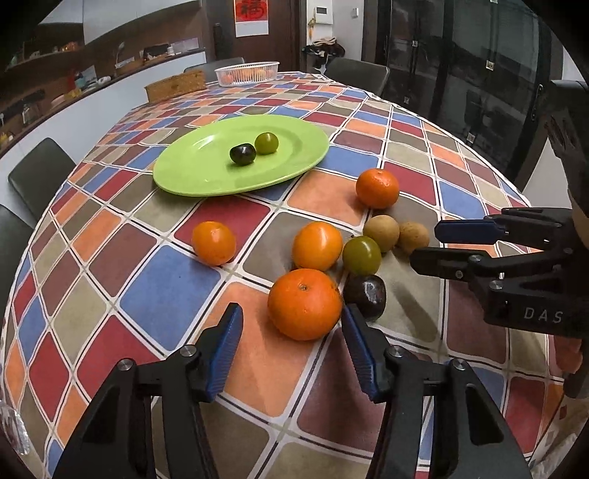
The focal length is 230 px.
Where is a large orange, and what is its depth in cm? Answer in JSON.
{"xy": [377, 186], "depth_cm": 17.5}
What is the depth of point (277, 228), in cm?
18.3
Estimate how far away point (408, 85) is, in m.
1.205
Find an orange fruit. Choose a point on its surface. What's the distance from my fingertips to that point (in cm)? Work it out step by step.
Where the fingertips would meet: at (291, 309), depth ~ 13.1 cm
Orange fruit: at (303, 298), depth ~ 10.8 cm
Ahead = object depth - fingertip depth = 10.8 - 13.1 = -2.3 cm
Right of the fingertips ~ 0.6 cm
Down from the fingertips ~ -1.2 cm
Straight-line distance = sqrt(ahead**2 + right**2 + down**2) = sqrt((-2.3)**2 + 0.6**2 + (-1.2)**2) = 2.7 cm
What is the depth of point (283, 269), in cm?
15.8
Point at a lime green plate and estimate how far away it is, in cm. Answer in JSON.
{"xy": [195, 165], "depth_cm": 24.7}
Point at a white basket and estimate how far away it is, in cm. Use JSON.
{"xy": [236, 75], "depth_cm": 63.8}
